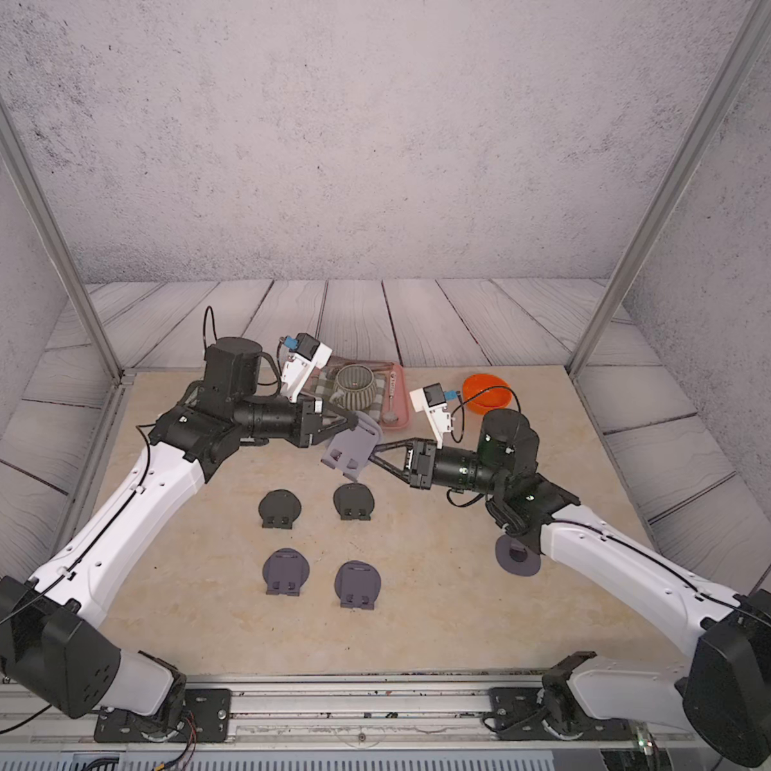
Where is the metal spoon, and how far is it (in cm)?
(389, 418), 110.9 cm
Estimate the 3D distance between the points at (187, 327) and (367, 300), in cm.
43.5
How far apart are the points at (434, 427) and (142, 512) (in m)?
0.40
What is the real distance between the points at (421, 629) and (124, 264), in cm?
93.4
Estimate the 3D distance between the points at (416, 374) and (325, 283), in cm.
33.5
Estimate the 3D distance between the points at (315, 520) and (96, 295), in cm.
70.4
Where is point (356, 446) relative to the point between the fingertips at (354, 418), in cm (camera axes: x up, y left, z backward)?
-4.0, -0.4, -1.3
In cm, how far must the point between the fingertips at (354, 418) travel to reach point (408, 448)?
8.6
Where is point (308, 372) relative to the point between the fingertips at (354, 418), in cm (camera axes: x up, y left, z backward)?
6.2, 6.5, 5.3
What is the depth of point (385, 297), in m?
1.12
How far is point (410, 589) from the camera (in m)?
0.88
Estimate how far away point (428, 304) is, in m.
1.13
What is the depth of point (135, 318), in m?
1.16
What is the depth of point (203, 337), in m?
0.56
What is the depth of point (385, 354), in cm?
124.1
